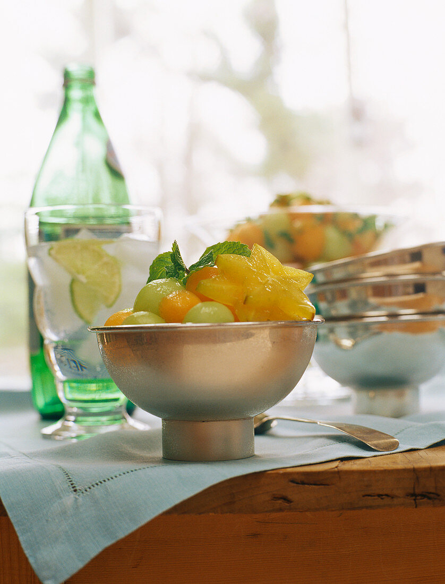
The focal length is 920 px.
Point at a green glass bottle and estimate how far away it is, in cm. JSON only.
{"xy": [71, 184], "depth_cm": 72.9}
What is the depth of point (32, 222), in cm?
65.6
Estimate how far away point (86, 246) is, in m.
0.638
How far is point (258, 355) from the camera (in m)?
0.483
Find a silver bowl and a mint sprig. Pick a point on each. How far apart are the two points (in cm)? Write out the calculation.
Silver bowl: pixel (207, 378), depth ≈ 47.9 cm
Mint sprig: pixel (179, 267), depth ≈ 52.7 cm
Gap in the image plane ≈ 6.1 cm
Depth gap = 52.7 − 47.9 = 4.8 cm
Distance = √(gap in the image plane² + depth gap²) = √(6.1² + 4.8²) = 7.8 cm
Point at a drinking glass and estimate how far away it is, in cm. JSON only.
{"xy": [85, 297], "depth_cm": 63.8}
